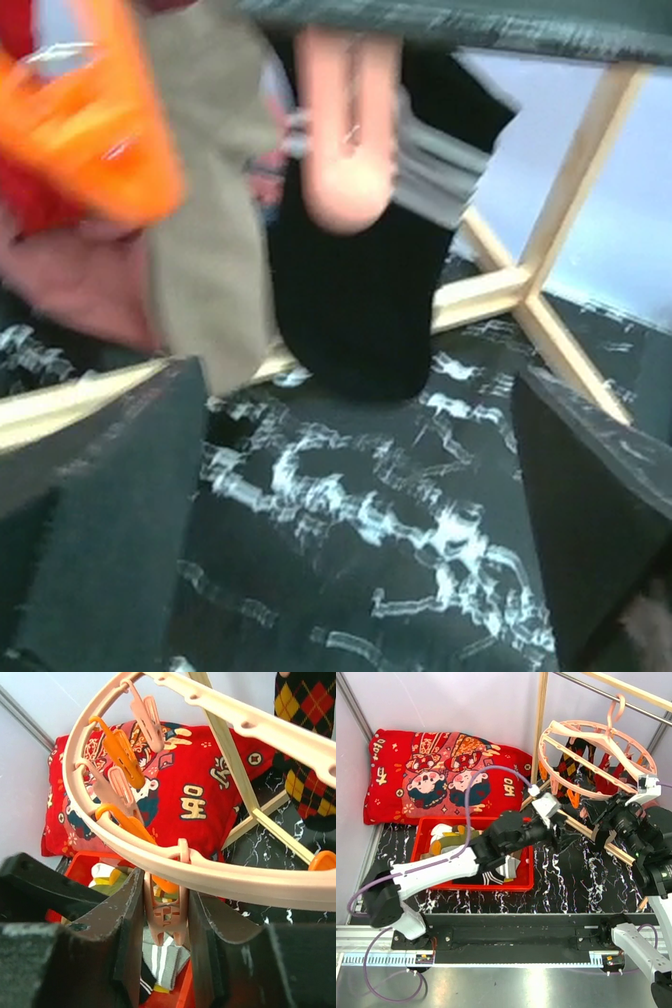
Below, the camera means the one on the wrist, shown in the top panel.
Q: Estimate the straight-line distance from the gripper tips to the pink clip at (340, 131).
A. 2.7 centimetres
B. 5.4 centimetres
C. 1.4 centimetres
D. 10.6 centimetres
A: B.
